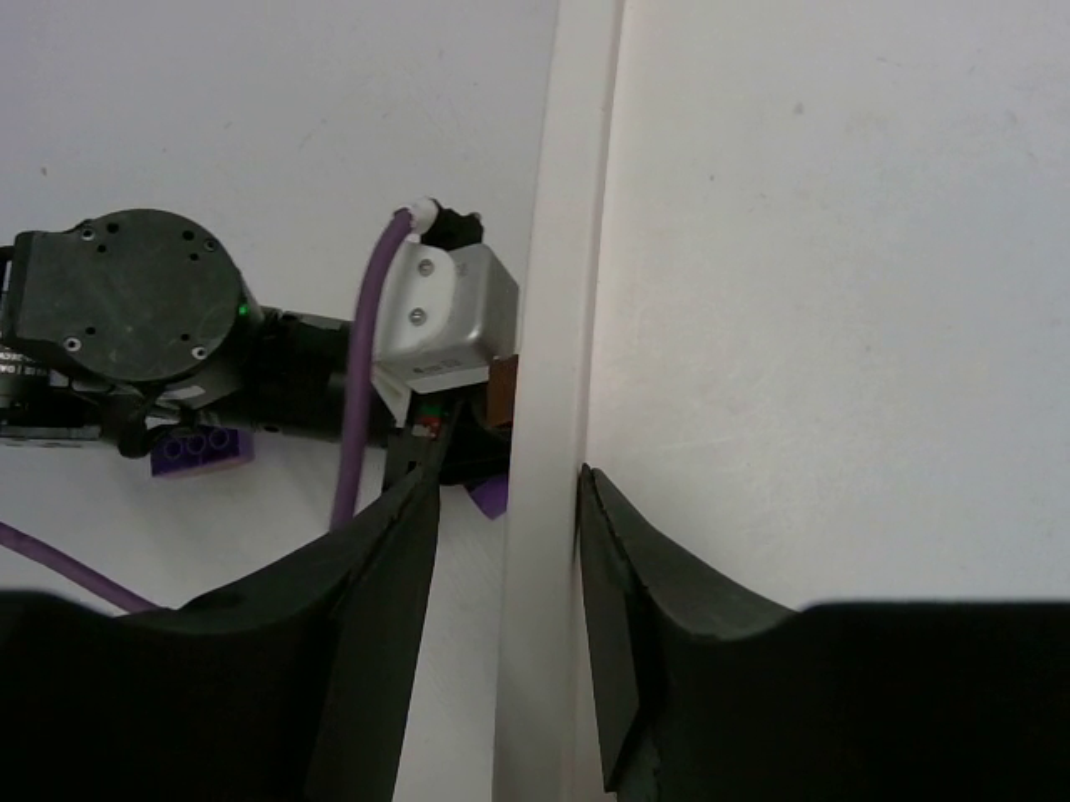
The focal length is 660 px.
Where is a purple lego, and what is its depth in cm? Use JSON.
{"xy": [209, 450], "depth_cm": 41.1}
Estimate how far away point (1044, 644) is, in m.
0.033
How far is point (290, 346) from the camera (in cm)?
27.2
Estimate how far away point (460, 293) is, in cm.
21.7
